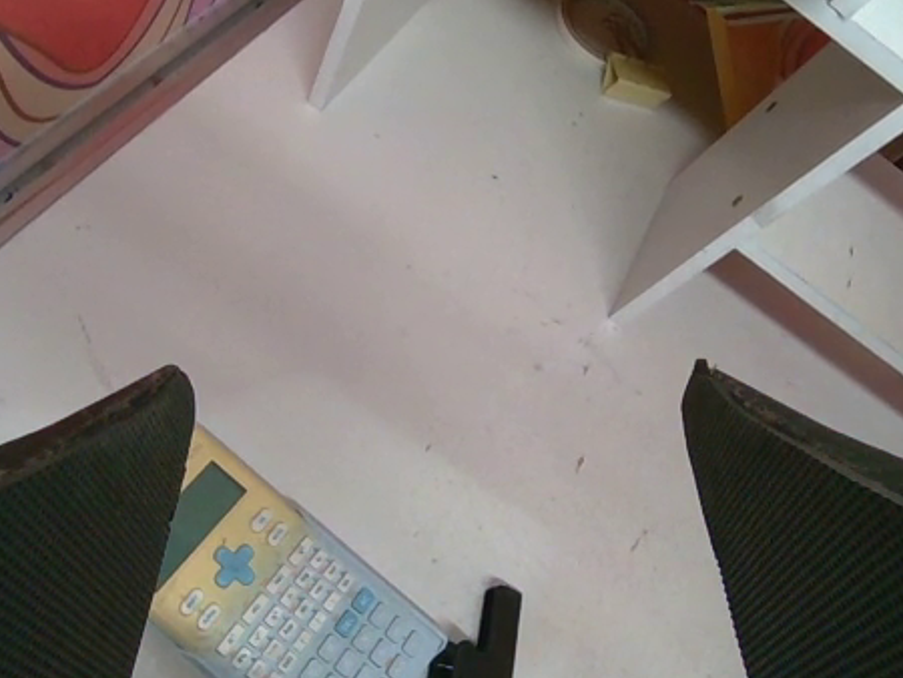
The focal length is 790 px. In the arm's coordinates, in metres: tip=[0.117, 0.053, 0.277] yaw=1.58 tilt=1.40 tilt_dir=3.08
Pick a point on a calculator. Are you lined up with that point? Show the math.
Calculator: pixel (281, 614)
Spot straight below the gripper: (228, 580)
Offset right in the picture ≈ 0.026 m
Offset up in the picture ≈ -0.014 m
Picture right, in the arm's axes = (cos(yaw), sin(yaw)) = (cos(1.58), sin(1.58)) = (-0.009, 1.000)
Picture up, in the arm's axes = (-sin(yaw), cos(yaw)) = (-1.000, -0.009)
Move = offset right × picture right + offset up × picture up = 0.026 × (-0.009, 1.000) + (-0.014) × (-1.000, -0.009) = (0.014, 0.026) m
Goal = tip + move = (0.117, 0.053) + (0.014, 0.026) = (0.131, 0.079) m
Distance to move = √(0.014² + 0.026²) = 0.030 m
Lined up (within 0.02 m)? 0.030 ≥ 0.02, so no
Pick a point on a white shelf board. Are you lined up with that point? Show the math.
White shelf board: pixel (871, 249)
Spot straight below the gripper: (228, 580)
Offset right in the picture ≈ 0.336 m
Offset up in the picture ≈ 0.189 m
Picture right, in the arm's axes = (cos(yaw), sin(yaw)) = (cos(1.58), sin(1.58)) = (-0.009, 1.000)
Picture up, in the arm's axes = (-sin(yaw), cos(yaw)) = (-1.000, -0.009)
Move = offset right × picture right + offset up × picture up = 0.336 × (-0.009, 1.000) + 0.189 × (-1.000, -0.009) = (-0.192, 0.334) m
Goal = tip + move = (0.117, 0.053) + (-0.192, 0.334) = (-0.075, 0.387) m
Distance to move = √((-0.192)² + 0.334²) = 0.385 m
Lined up (within 0.02 m)? 0.385 ≥ 0.02, so no
